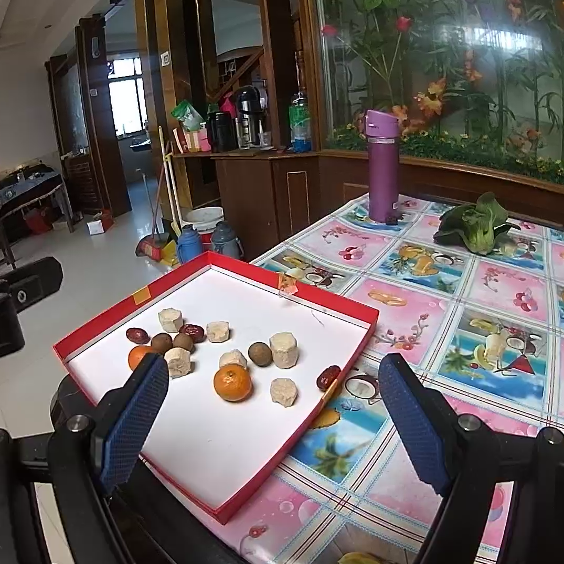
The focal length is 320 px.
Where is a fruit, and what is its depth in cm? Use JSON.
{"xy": [231, 382], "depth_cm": 25.9}
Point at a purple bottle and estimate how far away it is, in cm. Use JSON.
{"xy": [380, 126], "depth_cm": 53.5}
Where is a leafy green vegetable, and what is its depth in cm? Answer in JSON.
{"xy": [476, 225], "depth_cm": 44.9}
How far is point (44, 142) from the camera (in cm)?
365.2
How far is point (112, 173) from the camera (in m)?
3.290
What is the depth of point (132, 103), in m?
4.700
